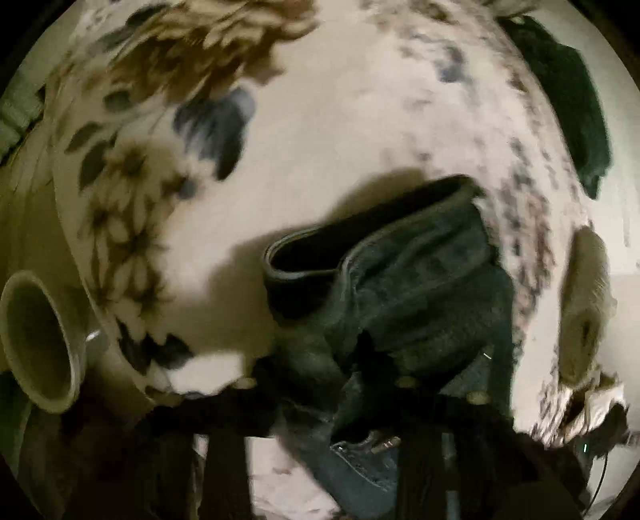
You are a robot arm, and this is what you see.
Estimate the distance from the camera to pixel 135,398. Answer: ~11.1 centimetres
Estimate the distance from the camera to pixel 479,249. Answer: ~11.8 centimetres
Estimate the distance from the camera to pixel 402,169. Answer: ~13.7 centimetres
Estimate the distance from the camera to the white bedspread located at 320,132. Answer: ~12.7 centimetres
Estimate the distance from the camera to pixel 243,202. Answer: ~12.4 centimetres
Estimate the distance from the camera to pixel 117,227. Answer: ~10.2 centimetres
